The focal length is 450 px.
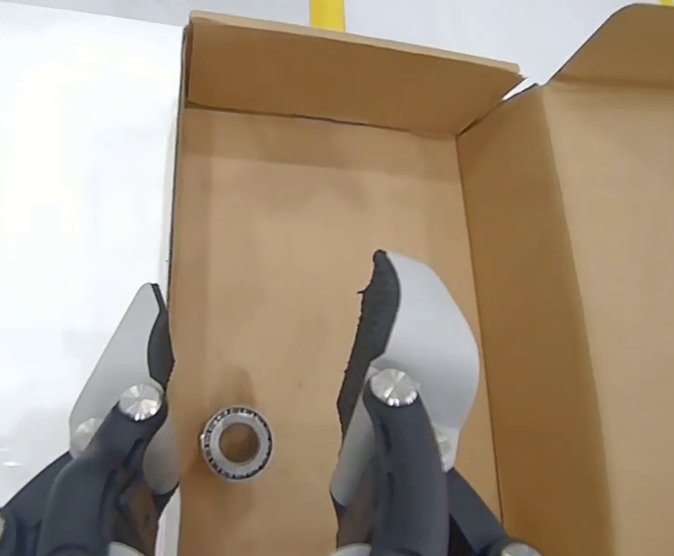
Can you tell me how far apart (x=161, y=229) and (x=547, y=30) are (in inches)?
59.98

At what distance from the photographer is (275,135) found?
0.964 feet

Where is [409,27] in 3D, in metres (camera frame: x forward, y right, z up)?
(1.216, 0.188, 0.662)

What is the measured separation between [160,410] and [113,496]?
0.02m

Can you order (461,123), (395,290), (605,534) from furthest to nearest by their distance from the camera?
(461,123) → (605,534) → (395,290)

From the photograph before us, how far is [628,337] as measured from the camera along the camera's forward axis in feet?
0.82

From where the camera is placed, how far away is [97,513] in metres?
0.06

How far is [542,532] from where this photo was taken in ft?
0.81

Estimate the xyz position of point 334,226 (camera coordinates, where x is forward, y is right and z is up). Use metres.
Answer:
(0.289, -0.003, 0.033)

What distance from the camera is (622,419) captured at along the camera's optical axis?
23.8cm

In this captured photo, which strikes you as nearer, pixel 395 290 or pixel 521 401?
pixel 395 290

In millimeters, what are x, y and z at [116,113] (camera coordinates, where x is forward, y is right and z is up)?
(267, -142, 107)

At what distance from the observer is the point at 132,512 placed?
70 mm

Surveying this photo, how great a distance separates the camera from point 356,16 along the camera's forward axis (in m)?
1.17

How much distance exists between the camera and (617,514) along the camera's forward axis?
22.3 centimetres

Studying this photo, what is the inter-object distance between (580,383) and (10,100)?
0.37 meters

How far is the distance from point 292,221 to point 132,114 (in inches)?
4.95

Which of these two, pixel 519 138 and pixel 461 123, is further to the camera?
pixel 461 123

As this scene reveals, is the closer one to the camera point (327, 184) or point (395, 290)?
point (395, 290)

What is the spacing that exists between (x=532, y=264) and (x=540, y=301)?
0.073 ft

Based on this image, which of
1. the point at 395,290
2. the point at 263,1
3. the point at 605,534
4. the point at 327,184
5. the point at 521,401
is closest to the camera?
the point at 395,290

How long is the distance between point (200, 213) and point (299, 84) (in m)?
0.10

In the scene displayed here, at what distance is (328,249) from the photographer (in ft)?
0.93
